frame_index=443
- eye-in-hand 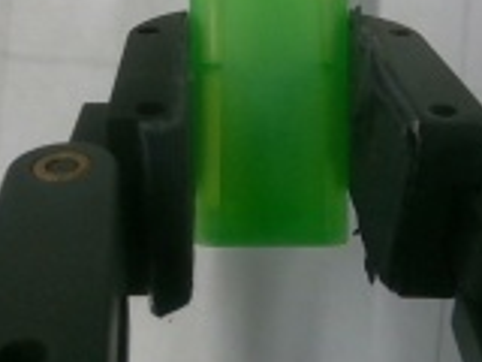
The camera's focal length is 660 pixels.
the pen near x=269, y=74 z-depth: 3in
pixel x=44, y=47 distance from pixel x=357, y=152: 3in
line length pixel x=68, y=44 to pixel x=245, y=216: 3in
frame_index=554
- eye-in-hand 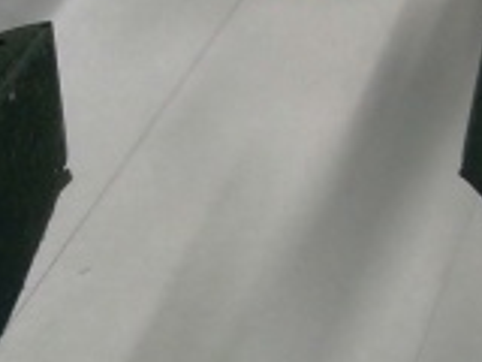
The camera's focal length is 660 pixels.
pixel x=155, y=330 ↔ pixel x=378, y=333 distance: 2in
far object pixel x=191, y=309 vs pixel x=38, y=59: Pixel x=191, y=309
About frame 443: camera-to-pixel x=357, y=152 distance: 3in
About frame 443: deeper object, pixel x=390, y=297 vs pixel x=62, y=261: Pixel x=390, y=297
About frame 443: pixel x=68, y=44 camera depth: 5in
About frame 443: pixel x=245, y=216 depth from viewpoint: 4in
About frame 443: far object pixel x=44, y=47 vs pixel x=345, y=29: Pixel x=44, y=47
